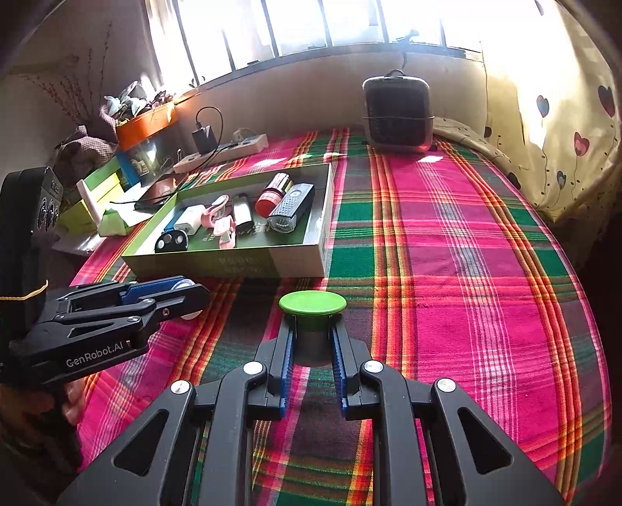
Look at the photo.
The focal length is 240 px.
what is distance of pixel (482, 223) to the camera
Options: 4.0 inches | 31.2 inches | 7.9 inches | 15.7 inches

7.9 inches

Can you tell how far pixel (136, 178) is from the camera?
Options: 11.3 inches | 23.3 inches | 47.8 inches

23.3 inches

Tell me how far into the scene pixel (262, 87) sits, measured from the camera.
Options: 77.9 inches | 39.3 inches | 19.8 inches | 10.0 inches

19.8 inches

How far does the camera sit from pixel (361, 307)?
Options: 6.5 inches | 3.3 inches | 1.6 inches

6.5 inches

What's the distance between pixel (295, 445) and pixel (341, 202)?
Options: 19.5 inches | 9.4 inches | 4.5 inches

9.4 inches

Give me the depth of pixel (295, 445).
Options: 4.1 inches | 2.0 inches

4.1 inches

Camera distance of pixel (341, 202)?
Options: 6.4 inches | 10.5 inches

10.5 inches

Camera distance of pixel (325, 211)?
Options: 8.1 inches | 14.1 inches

8.1 inches

